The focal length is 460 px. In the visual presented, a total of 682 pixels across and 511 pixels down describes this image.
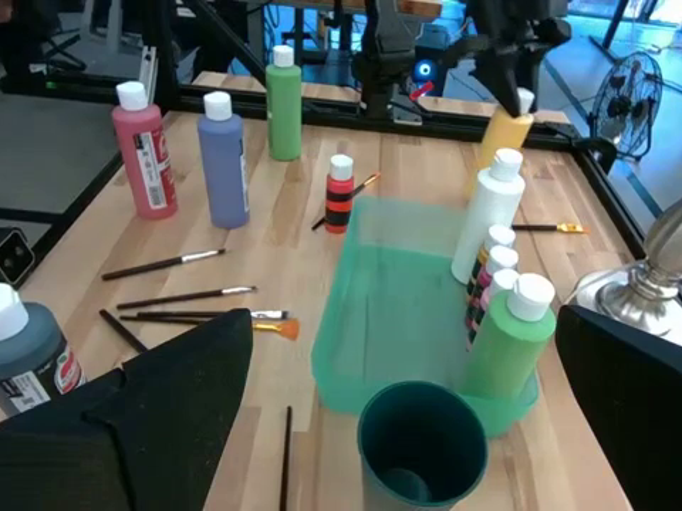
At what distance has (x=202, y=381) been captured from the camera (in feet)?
0.267

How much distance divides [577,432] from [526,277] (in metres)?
0.193

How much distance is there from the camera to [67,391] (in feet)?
1.052

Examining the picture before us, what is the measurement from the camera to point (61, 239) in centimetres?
55.7

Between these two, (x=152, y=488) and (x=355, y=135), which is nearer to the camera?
(x=152, y=488)

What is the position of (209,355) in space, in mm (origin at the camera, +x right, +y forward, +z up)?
(-23, 84, -18)

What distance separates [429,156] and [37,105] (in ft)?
8.972

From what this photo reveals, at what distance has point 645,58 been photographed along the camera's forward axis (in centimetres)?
224.6

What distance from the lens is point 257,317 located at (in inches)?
19.06

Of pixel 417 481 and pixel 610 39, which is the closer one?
pixel 417 481

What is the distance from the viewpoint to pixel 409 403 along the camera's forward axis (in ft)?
1.054

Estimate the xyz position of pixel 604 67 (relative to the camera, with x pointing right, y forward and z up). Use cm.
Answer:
(225.5, 373.6, 161.0)

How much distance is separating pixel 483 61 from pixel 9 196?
7.143 ft

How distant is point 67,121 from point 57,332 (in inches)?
106.85

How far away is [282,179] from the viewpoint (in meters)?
0.682

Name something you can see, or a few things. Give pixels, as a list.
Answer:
- yellow bottle (506, 141)

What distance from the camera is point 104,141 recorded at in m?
2.421

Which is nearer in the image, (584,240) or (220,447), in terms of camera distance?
(220,447)
